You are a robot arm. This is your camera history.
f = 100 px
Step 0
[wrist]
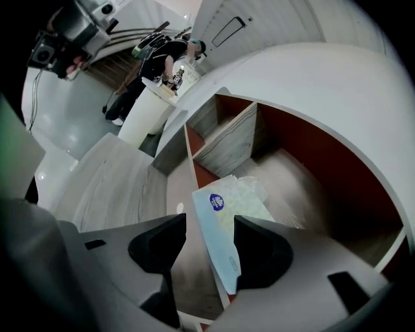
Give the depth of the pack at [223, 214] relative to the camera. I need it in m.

roughly 0.113 meters

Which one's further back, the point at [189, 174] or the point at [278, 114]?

the point at [189, 174]

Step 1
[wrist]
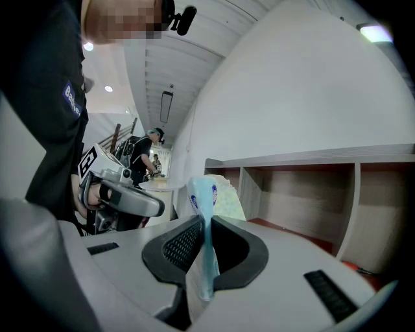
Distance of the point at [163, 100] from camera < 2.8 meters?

yes

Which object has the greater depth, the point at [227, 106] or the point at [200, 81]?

the point at [200, 81]

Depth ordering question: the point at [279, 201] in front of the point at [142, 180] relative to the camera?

yes

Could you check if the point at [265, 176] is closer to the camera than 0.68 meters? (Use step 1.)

yes

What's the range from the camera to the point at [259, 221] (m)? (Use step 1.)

roughly 0.325 meters

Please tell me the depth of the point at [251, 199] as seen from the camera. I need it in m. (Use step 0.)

roughly 0.121 meters

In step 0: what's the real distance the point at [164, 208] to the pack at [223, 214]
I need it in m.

roughly 0.447 meters

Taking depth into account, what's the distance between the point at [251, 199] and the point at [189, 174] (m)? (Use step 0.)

roughly 0.373 meters

